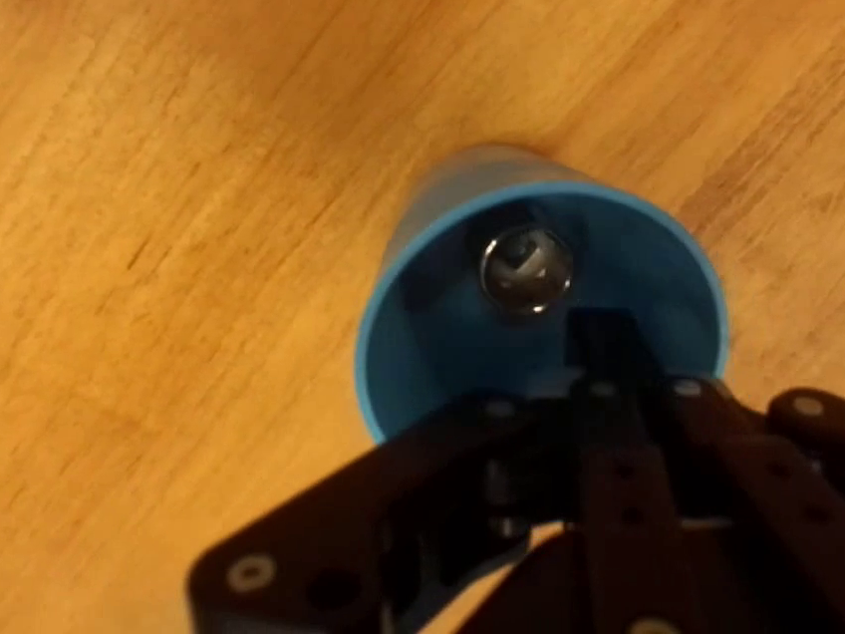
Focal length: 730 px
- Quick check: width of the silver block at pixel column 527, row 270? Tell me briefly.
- 0.027 m
